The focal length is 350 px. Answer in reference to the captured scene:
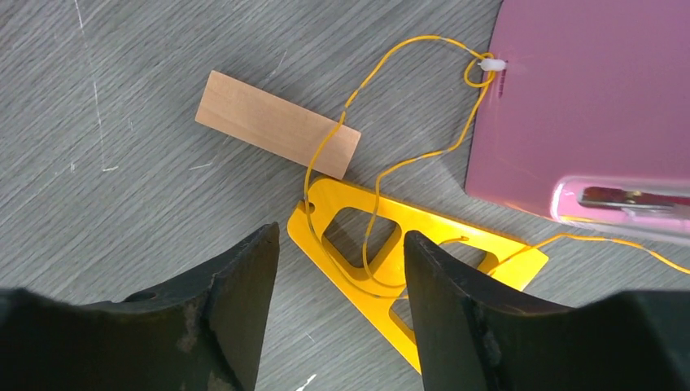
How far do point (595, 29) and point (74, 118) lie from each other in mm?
227

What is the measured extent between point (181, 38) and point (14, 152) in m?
0.106

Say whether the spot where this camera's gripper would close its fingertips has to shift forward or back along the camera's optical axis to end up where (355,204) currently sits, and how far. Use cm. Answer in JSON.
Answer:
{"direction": "forward", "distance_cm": 2.4}

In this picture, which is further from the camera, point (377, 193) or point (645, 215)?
point (377, 193)

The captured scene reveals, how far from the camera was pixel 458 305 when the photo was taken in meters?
0.077

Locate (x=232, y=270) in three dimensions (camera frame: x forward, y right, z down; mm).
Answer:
(95, -31, 20)

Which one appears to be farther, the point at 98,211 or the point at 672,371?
the point at 98,211

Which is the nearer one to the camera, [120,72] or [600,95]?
[600,95]

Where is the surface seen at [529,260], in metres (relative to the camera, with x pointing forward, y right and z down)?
(0.182, 0.095, 0.033)

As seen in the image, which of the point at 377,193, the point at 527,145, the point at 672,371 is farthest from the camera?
the point at 377,193

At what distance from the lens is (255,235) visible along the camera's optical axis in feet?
0.437

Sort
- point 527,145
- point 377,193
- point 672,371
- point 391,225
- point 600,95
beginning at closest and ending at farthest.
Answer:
point 672,371 < point 600,95 < point 527,145 < point 377,193 < point 391,225

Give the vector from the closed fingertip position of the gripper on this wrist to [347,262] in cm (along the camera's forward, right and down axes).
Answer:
(4.4, 0.3, 1.9)

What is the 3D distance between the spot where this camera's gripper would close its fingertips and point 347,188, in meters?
0.031

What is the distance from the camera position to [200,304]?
0.236 ft

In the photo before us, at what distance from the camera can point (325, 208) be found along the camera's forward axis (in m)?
0.173

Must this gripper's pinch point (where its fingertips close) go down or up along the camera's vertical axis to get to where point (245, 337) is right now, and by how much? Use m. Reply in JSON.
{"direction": "down", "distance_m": 0.024}

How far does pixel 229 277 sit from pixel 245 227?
10.4 cm

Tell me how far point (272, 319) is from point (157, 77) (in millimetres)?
143

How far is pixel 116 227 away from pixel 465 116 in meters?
0.195

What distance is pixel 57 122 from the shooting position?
0.577 ft

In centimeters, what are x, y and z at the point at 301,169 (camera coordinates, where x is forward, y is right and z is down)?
(18.4, -2.4, -1.4)

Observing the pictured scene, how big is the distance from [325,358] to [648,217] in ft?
0.569

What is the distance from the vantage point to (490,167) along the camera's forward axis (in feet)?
0.534

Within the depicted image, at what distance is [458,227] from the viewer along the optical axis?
177 millimetres

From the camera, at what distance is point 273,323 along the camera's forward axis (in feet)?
0.671

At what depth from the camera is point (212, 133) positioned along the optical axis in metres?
0.179
